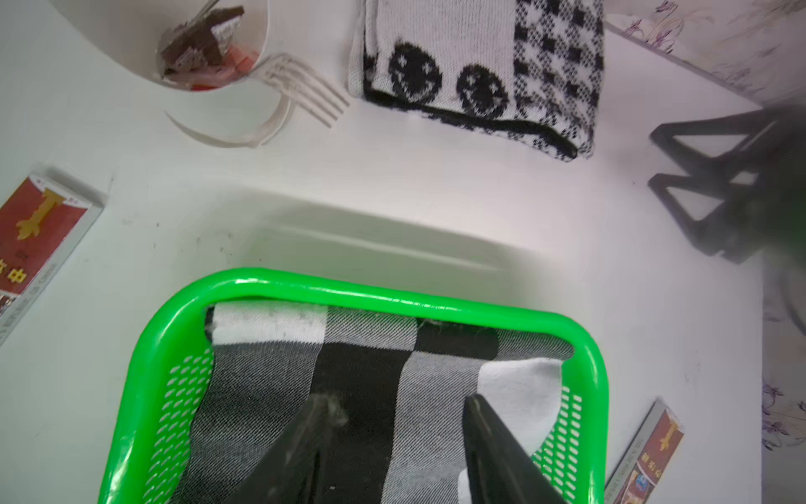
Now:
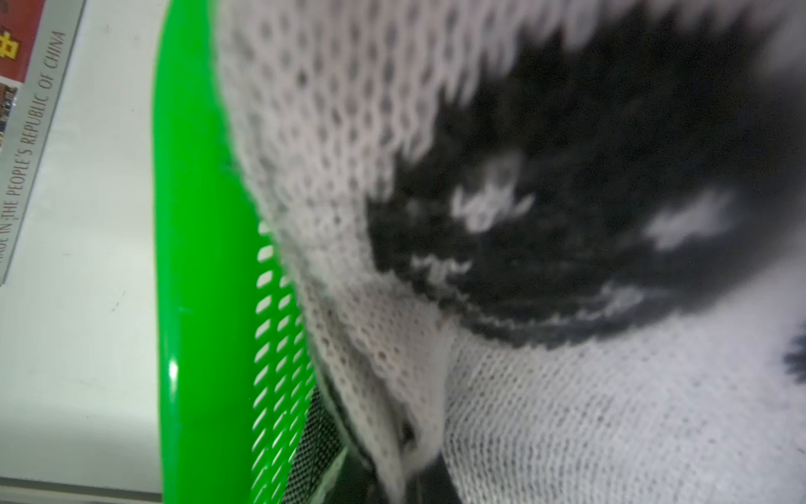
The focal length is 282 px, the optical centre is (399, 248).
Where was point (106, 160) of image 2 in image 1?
[66, 327]
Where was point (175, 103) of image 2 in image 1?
[144, 350]
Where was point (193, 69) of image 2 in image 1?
[153, 337]
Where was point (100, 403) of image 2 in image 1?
out of view
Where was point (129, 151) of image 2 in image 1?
[84, 321]
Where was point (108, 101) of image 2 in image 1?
[78, 293]
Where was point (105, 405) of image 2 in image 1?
out of view
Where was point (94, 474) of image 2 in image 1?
out of view
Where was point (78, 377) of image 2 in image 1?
out of view
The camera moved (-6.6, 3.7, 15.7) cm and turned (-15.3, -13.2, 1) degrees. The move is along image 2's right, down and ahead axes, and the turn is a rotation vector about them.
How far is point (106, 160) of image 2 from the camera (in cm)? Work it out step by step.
Match in image 1: (66, 327)
Lens distortion: small
Without the rotation = (66, 327) rotated by (15.3, 13.2, -1) degrees = (198, 246)
Shift in x = 198 - 106 = 92 px
Pixels from centre = 198 - 399 = -201 px
Depth = (focal length * move right - pixels from centre * move ahead) / shift = (282 * (-6.6) - (-201) * 15.7) / 92 = (-1861.2 - (-3155.7)) / 92 = 1294.5 / 92 = 14.1 cm
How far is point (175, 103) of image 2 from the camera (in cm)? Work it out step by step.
Match in image 1: (144, 350)
Lens distortion: small, but non-square pixels can throw off triangulation
Depth: about 5.8 cm
